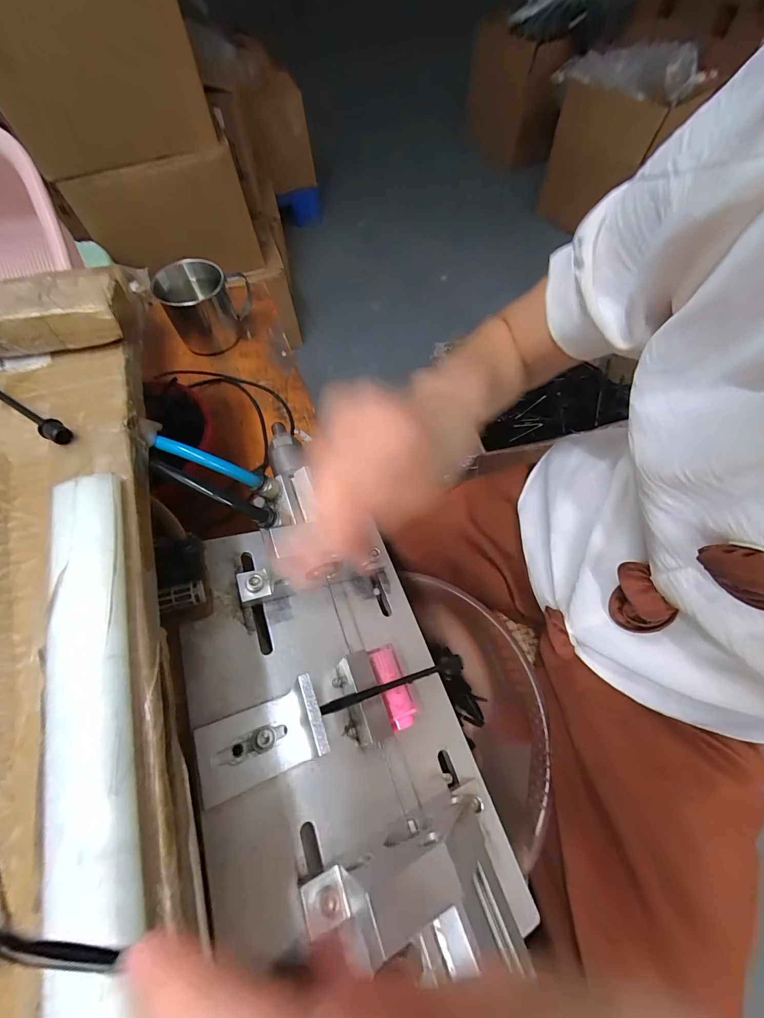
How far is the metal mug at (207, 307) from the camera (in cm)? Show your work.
Endpoints: (152, 294), (250, 294)
True size: about 11.0 cm
Apparent size = 250 - 152 = 98 px
Focal length: about 370 px
Depth = focal length * true size / apparent size = 370 * 11.0 / 98 = 41.5 cm
